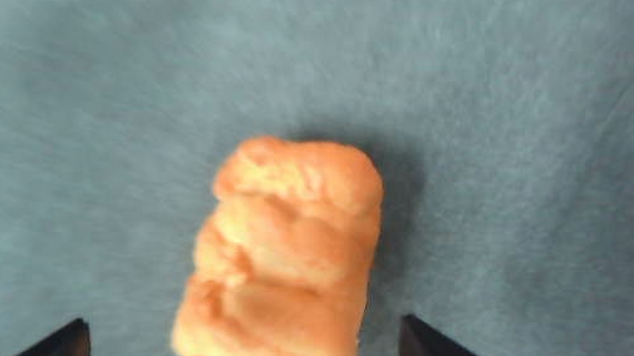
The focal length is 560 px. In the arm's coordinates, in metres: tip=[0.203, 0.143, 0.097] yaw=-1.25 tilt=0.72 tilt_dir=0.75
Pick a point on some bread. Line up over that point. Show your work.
Bread: at (271, 308)
Going straight down, the gripper lands at: (286, 340)
Error right in the picture ≈ -0.005 m
Error up in the picture ≈ 0.009 m
Picture right, in the arm's axes = (cos(yaw), sin(yaw)) = (cos(-1.25), sin(-1.25)) = (0.315, -0.949)
Picture up, in the arm's axes = (-sin(yaw), cos(yaw)) = (0.949, 0.315)
Move = error right * picture right + error up * picture up = -0.005 * (0.315, -0.949) + 0.009 * (0.949, 0.315) = (0.007, 0.008) m
Goal = tip + move = (0.203, 0.143) + (0.007, 0.008) = (0.210, 0.151) m
Distance to move = sqrt(0.007^2 + 0.008^2) = 0.011 m
Lined up before moving (within 0.02 m)? 0.011 < 0.02, so yes
